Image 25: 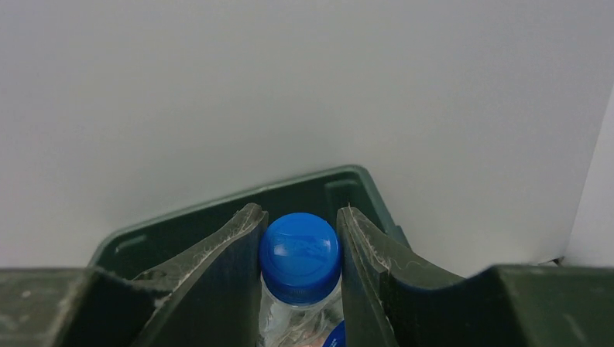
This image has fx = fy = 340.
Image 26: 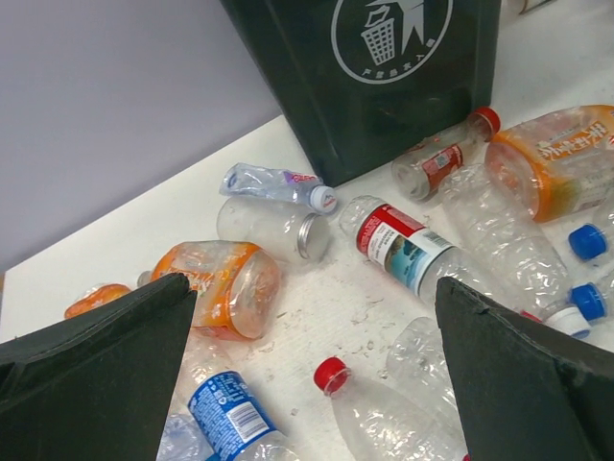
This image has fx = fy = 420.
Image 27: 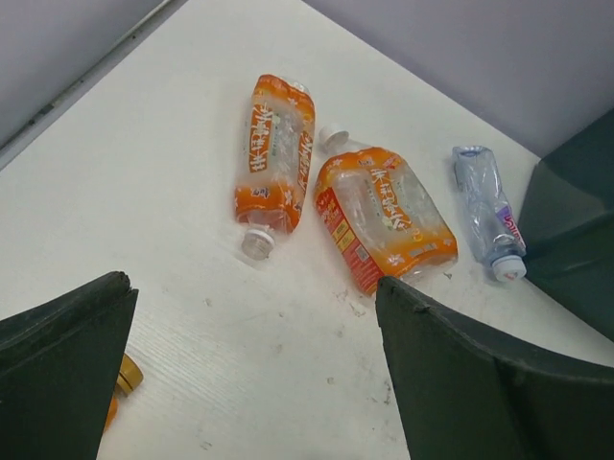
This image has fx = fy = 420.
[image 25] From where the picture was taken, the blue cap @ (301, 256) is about 4 in away.
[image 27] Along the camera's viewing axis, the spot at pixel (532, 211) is 22 in out.
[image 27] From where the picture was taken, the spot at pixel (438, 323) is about 4 in away.
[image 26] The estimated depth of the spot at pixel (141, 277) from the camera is 21 in.
